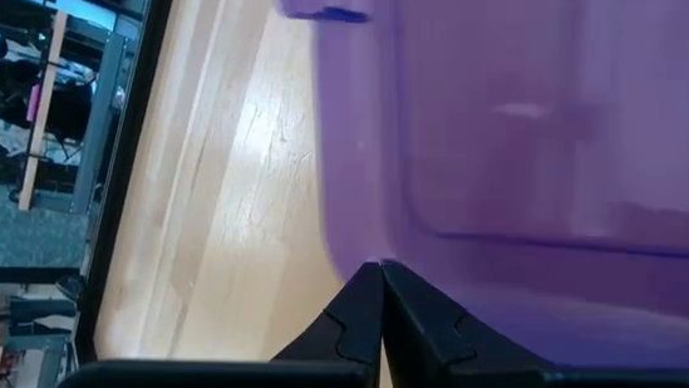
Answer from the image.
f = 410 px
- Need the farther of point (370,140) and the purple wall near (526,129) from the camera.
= point (370,140)
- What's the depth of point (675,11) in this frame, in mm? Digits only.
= 92
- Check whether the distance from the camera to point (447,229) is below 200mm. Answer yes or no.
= yes
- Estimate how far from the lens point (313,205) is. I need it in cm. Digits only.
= 17.9
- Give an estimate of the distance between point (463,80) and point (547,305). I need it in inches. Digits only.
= 2.8
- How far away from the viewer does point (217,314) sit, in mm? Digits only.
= 230
